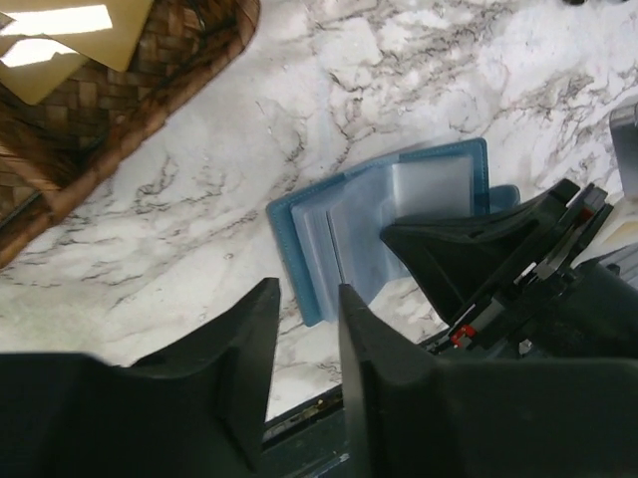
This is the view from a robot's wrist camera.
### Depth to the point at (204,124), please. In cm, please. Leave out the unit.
21.1

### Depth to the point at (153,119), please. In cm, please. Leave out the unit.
12.7

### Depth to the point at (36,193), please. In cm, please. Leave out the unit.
18.0

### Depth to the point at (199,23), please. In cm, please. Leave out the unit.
18.8

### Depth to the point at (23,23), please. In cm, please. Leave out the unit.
15.4

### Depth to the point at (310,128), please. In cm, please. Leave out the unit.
24.2

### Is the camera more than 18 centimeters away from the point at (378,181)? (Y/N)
Y

